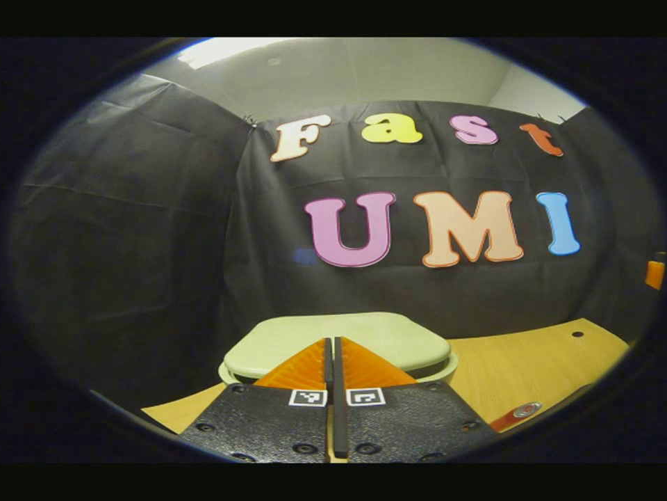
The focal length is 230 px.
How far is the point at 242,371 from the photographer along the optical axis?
131mm

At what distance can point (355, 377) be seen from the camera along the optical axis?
9.1 cm

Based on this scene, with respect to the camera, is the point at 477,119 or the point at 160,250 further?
the point at 477,119

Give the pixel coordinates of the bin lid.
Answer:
[376, 337]

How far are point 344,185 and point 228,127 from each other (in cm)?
69.5

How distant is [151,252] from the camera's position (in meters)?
0.48

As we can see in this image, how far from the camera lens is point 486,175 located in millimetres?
580

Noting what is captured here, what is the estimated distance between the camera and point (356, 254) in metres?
0.72

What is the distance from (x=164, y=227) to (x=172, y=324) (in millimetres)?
352

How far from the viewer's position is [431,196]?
632 mm

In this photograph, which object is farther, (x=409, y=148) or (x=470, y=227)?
(x=409, y=148)

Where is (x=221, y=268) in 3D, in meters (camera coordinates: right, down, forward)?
(-0.448, 0.079, 0.791)

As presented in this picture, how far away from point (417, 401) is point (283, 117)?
4.302 ft

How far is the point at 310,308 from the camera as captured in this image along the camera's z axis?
79.3 centimetres

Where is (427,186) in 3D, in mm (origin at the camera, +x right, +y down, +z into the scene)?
(309, -241, 645)

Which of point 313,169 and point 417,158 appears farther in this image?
point 313,169

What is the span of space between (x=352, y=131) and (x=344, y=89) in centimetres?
53.5

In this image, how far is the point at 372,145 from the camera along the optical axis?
750mm
